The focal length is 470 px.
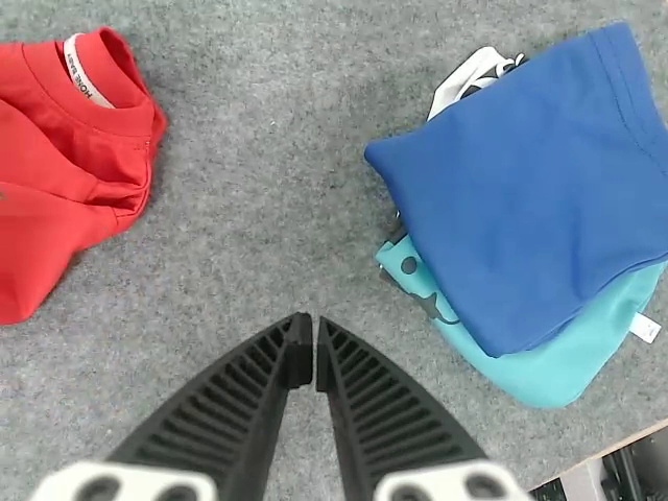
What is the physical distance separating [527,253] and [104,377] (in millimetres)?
245

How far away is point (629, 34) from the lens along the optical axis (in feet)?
0.871

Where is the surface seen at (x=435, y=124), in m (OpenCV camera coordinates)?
(0.053, -0.073, 0.271)

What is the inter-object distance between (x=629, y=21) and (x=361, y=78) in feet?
0.726

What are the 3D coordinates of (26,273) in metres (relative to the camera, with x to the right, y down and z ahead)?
(-0.166, 0.012, 0.247)

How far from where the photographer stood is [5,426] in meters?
0.253

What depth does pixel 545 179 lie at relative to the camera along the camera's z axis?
0.878 feet

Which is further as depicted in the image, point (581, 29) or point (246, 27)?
point (581, 29)

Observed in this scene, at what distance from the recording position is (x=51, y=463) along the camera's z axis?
256mm

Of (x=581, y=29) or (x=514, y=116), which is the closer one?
(x=514, y=116)

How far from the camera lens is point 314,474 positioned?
28.0 centimetres

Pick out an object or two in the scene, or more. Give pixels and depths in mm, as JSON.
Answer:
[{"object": "blue shirt", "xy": [531, 199], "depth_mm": 265}, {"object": "teal shirt", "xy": [552, 366], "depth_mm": 265}]

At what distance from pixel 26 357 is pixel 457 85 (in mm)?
304

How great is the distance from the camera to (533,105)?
0.273 metres

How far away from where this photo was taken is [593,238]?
261mm

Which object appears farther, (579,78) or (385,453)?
(579,78)

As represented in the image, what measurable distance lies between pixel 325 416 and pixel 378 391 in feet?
0.647

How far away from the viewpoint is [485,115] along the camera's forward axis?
10.69 inches
